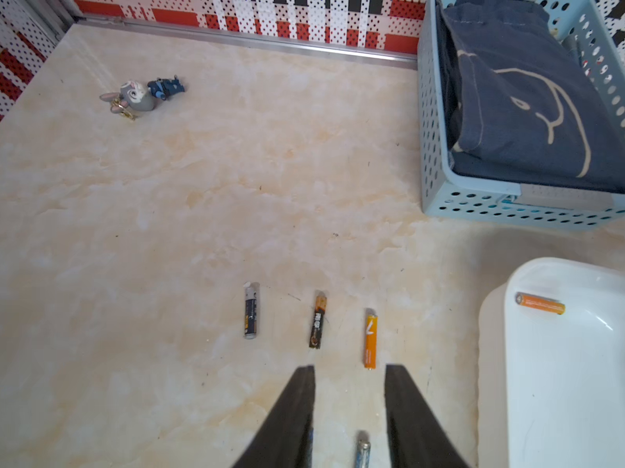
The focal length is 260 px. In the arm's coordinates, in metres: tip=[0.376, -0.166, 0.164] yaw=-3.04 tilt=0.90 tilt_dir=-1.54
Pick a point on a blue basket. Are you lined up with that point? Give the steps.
Blue basket: pixel (574, 203)
Going straight down, the gripper lands at: (334, 368)
Offset right in the image ≈ 0.198 m
Offset up in the image ≈ 0.117 m
Image right, in the arm's axes = (cos(yaw), sin(yaw)) = (cos(-3.04), sin(-3.04)) = (-0.995, -0.101)
Image up, in the arm's axes = (-sin(yaw), cos(yaw)) = (0.101, -0.995)
Move = offset right × image right + offset up × image up = 0.198 × (-0.995, -0.101) + 0.117 × (0.101, -0.995) = (-0.185, -0.136) m
Goal = tip + move = (0.376, -0.166) + (-0.185, -0.136) = (0.191, -0.302) m
Distance to move = √((-0.185)² + (-0.136)²) = 0.230 m
Lined up (within 0.02 m)? 0.230 ≥ 0.02, so no
